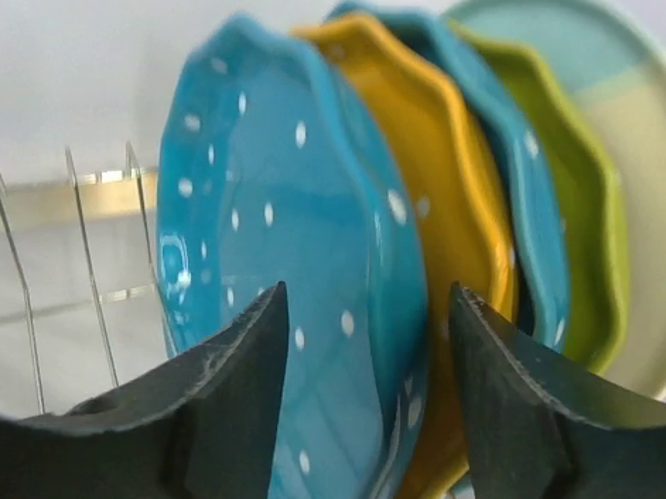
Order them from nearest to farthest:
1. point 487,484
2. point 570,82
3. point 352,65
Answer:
point 487,484 < point 352,65 < point 570,82

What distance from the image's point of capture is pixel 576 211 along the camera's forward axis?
0.173 m

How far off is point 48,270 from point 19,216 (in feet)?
0.261

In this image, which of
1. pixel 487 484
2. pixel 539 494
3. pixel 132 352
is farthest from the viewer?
pixel 132 352

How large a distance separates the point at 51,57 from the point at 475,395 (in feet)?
0.856

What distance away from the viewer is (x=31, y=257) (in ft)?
1.160

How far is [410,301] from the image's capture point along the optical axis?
5.45 inches

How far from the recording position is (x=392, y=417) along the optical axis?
5.47 inches

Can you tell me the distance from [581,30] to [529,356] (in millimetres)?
158

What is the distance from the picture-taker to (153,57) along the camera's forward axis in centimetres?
29.4

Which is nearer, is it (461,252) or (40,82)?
(461,252)

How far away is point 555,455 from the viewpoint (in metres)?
0.062

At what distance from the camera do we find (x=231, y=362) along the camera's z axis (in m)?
0.095

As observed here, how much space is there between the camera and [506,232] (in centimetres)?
13.8

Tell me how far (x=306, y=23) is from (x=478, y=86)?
19.8 centimetres

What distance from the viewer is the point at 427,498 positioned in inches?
6.36

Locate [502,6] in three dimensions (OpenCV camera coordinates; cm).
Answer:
(7.3, -10.5, 22.9)

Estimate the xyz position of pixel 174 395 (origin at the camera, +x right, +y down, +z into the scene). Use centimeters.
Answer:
(-2.2, 2.1, 8.1)

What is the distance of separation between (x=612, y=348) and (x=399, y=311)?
8.2cm

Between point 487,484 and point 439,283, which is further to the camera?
point 439,283

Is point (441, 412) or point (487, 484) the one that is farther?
point (441, 412)

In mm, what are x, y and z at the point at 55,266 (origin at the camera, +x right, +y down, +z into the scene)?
(-175, 10, 364)

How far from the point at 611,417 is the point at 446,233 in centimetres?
8.7
